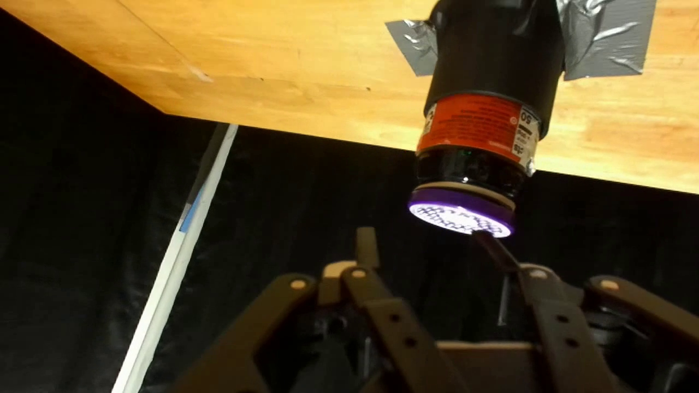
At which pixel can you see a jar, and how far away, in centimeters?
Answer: (469, 159), 23.3cm
